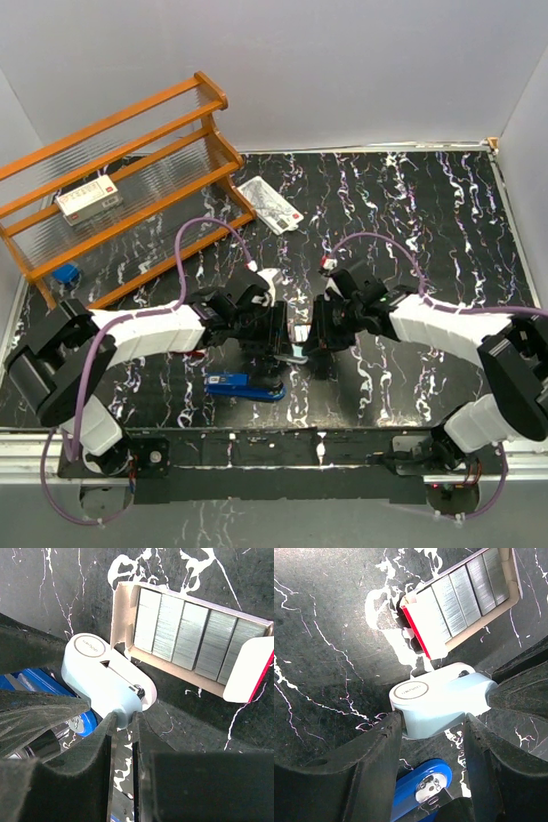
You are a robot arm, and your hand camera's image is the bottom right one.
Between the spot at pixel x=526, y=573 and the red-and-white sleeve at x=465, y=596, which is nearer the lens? red-and-white sleeve at x=465, y=596
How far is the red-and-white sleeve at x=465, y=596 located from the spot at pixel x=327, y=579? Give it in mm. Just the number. 78
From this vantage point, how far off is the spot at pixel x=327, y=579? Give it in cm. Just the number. 12.0
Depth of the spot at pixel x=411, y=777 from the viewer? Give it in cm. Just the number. 18.2
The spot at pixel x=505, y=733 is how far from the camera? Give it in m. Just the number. 0.225
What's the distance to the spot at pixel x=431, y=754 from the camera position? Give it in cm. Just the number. 19.0
